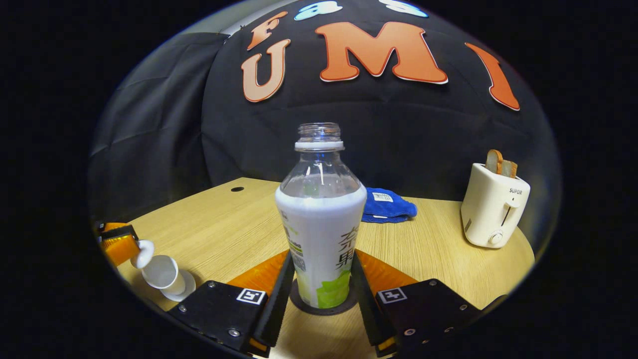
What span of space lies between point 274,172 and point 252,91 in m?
0.39

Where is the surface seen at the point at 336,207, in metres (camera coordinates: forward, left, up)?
(0.079, -0.008, -0.013)

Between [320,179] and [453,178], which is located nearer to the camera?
[320,179]

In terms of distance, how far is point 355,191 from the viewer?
87 millimetres

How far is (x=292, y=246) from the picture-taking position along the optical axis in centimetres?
10.0

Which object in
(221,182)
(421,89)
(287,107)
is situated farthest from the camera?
(221,182)

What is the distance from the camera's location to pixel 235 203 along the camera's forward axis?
0.43 meters

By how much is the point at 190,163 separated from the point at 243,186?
434 millimetres

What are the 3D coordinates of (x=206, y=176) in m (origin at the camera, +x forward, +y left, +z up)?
(0.739, 0.641, 0.047)

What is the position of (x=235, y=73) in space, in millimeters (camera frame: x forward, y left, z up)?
(481, 389, 573)

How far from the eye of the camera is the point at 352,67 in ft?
1.04

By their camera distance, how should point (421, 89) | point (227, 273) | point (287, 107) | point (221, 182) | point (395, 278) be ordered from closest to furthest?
point (395, 278)
point (227, 273)
point (421, 89)
point (287, 107)
point (221, 182)

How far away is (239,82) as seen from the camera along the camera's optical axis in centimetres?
49.4

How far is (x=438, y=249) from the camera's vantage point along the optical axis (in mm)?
210

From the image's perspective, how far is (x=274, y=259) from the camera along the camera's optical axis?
0.12 meters

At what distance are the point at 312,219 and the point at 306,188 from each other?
1.9 cm

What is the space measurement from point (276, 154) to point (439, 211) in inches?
22.39

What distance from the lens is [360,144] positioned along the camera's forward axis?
16.42 inches

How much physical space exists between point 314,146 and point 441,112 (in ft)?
1.36

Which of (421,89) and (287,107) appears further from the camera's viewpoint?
(287,107)

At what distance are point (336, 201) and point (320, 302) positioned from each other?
0.416 feet

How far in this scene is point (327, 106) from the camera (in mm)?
408

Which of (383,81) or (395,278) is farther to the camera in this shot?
(383,81)
